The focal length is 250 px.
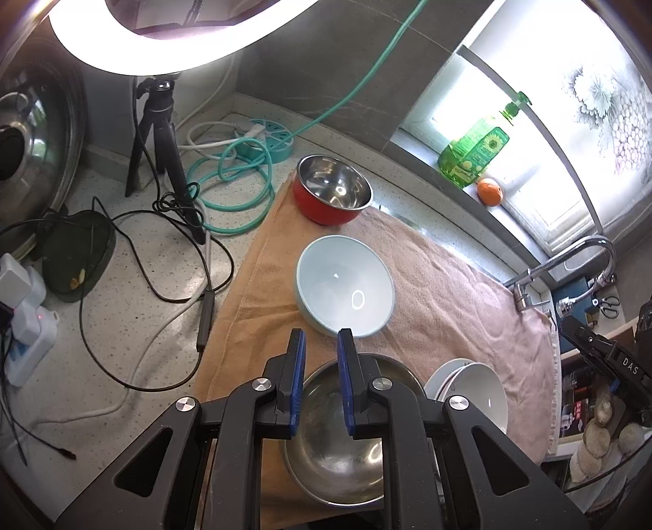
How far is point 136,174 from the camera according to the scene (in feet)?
0.833

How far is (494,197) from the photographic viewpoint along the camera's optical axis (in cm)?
49.6

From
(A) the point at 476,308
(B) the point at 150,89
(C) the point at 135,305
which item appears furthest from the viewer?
(A) the point at 476,308

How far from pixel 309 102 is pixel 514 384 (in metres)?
0.724

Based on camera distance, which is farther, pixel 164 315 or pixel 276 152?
pixel 276 152

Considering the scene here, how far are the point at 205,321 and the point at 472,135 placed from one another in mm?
602

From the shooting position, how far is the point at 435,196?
53.0 cm

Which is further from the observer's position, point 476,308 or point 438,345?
point 476,308

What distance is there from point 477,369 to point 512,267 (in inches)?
21.12

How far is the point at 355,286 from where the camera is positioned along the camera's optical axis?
0.923ft

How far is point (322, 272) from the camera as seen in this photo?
0.268 metres

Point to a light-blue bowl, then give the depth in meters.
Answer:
[345,293], 0.276 meters

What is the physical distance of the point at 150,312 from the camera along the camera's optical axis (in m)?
0.241

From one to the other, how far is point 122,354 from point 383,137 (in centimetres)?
57.9

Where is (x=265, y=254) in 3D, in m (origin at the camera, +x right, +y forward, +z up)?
(-0.065, 0.286, 0.019)

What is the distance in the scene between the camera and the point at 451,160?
0.464 meters

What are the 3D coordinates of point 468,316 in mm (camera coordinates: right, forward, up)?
(257, 380, -80)

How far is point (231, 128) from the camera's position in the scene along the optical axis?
0.429m

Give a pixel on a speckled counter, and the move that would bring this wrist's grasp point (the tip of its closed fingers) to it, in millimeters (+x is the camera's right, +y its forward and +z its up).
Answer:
[122,285], offset (-245, 106, 16)

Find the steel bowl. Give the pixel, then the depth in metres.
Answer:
[338, 464], 0.180 metres
